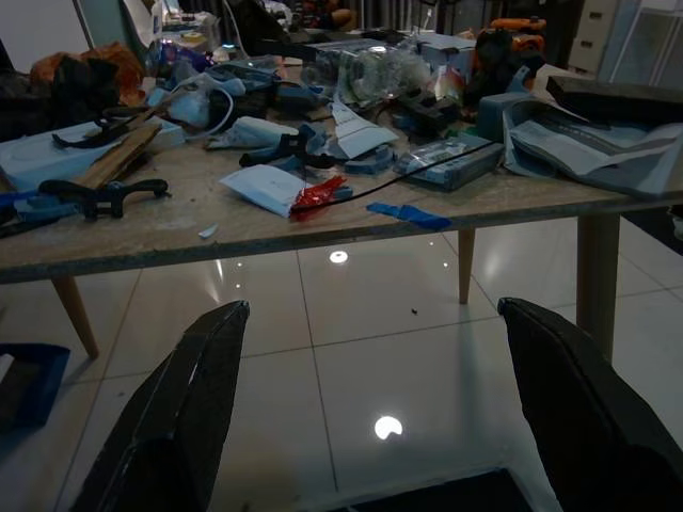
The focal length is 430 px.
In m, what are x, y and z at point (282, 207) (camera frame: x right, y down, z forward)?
(-0.050, -0.035, 0.371)

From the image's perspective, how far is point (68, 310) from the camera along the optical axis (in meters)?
1.07

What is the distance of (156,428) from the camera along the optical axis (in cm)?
6.6

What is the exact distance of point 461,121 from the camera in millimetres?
531

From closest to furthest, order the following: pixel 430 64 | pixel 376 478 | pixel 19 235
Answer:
pixel 19 235 < pixel 430 64 < pixel 376 478

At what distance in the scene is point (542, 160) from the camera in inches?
16.90

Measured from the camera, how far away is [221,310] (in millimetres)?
104

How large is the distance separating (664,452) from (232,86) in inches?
22.88

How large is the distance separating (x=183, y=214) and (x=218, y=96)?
24.3 cm

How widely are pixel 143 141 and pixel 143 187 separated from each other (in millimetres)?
100

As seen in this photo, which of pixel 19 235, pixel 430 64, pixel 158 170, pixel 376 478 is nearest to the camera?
pixel 19 235

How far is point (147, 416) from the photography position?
68mm

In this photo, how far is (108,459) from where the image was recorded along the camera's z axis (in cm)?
6.3

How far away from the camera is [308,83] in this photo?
674 mm

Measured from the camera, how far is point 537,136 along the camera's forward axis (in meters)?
0.44

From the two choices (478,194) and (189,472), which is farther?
(478,194)

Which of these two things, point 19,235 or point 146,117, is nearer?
point 19,235

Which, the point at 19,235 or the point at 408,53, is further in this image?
the point at 408,53

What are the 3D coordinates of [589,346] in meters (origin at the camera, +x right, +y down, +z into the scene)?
(0.047, 0.019, 0.082)

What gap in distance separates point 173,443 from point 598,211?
415mm

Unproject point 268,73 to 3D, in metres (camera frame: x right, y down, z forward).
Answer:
(-0.103, -0.249, 0.619)

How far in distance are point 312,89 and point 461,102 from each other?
0.700 feet

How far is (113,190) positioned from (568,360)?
1.327 feet
